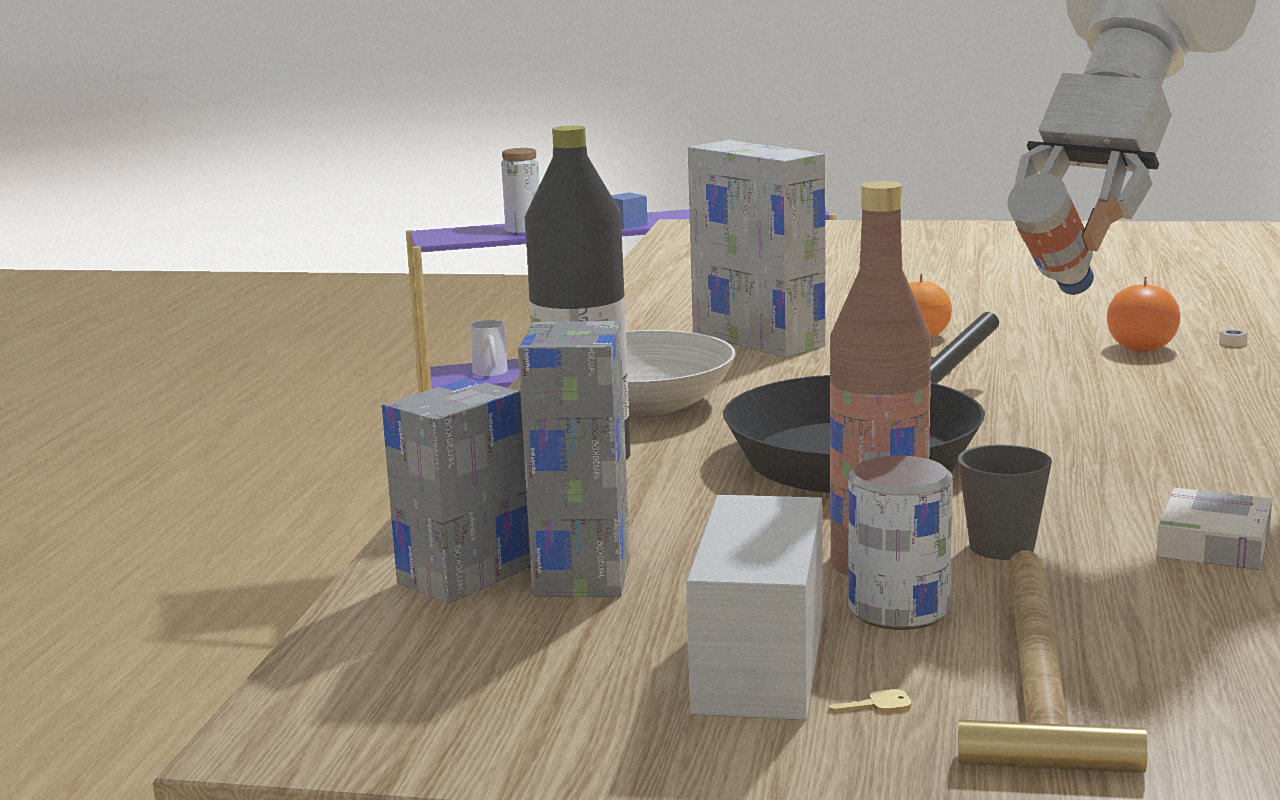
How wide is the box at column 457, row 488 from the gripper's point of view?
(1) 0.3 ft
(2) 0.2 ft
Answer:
1
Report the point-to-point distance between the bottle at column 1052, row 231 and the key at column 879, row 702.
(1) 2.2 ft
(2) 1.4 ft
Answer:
2
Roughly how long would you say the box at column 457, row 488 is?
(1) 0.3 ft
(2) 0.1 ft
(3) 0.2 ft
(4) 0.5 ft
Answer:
4
